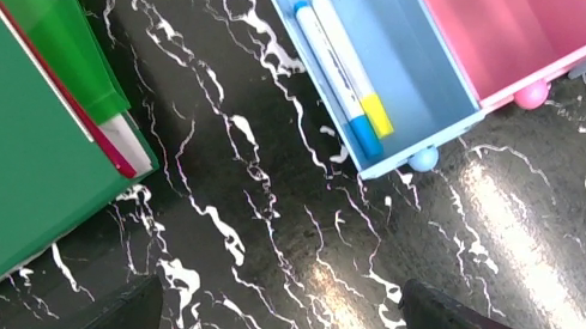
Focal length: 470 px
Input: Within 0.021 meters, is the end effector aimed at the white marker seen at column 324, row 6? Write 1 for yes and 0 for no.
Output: 0
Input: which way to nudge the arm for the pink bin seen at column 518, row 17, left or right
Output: Right
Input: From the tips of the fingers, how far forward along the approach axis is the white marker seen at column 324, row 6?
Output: Roughly 24.9 centimeters
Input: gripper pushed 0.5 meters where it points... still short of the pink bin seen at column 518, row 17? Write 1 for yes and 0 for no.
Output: 0
